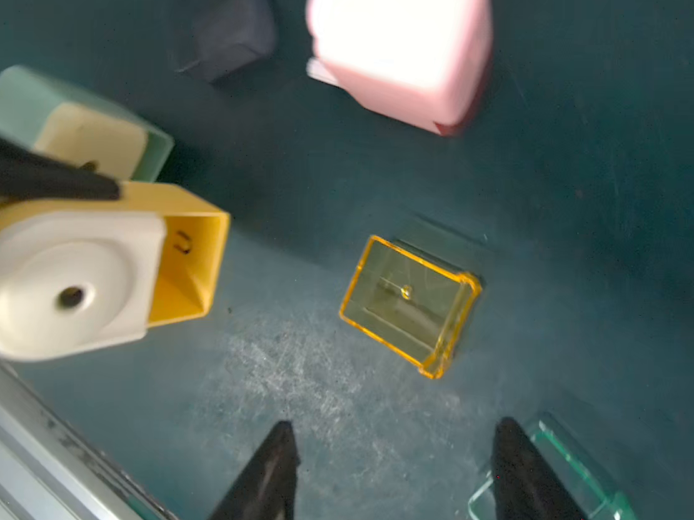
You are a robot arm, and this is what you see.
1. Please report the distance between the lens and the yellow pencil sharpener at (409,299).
24 centimetres
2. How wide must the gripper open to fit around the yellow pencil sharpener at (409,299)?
7 centimetres
